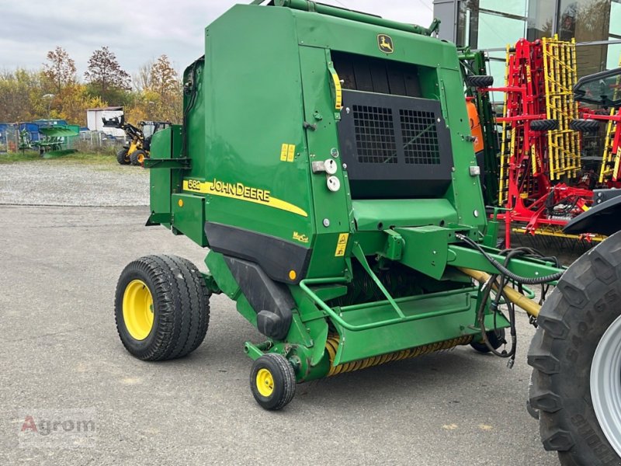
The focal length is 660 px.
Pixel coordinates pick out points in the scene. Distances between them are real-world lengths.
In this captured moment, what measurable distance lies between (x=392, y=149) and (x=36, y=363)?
2.77 metres

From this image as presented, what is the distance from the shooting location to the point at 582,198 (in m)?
7.93

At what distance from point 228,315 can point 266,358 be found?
2162mm

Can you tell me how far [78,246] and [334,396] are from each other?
632 cm

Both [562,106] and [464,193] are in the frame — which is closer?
[464,193]

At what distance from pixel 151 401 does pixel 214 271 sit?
110 cm

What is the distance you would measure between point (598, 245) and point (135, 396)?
269 centimetres

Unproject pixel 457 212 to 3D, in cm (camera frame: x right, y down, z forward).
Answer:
(99, -14, 443)

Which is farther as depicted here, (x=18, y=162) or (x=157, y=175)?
(x=18, y=162)

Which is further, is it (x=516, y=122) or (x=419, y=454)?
(x=516, y=122)

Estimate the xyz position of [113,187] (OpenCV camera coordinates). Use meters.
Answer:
(-5.51, -1.27, 18.38)

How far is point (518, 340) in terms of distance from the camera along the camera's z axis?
5.14 m

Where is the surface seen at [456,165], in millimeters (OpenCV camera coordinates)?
(1002, -462, 4520)

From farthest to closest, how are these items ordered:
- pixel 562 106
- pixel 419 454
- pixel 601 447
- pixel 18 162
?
pixel 18 162 → pixel 562 106 → pixel 419 454 → pixel 601 447

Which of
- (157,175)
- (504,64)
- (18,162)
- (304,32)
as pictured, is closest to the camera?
(304,32)

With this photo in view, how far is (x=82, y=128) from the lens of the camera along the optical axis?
43312 mm

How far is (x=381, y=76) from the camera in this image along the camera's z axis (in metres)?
4.43

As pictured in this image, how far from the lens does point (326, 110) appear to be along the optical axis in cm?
394

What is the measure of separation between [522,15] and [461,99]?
817 centimetres

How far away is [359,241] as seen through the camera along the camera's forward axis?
400cm

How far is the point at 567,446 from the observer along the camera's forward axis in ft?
8.45

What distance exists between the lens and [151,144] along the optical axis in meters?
5.38

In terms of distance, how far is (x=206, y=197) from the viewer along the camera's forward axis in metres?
4.69
